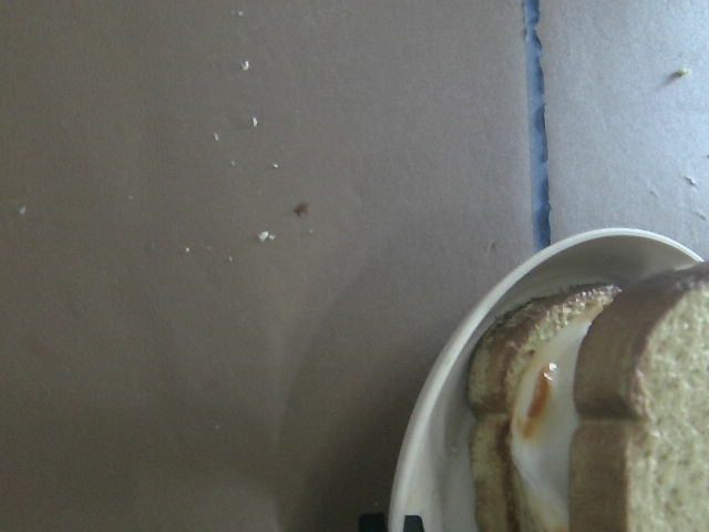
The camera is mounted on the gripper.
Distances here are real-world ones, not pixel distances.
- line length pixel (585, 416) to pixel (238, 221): 11.8 centimetres
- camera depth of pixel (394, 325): 19.0 centimetres
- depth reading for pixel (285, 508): 16.7 centimetres
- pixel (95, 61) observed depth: 15.4 centimetres
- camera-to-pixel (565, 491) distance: 13.9 centimetres
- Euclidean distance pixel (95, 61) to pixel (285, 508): 15.1 centimetres
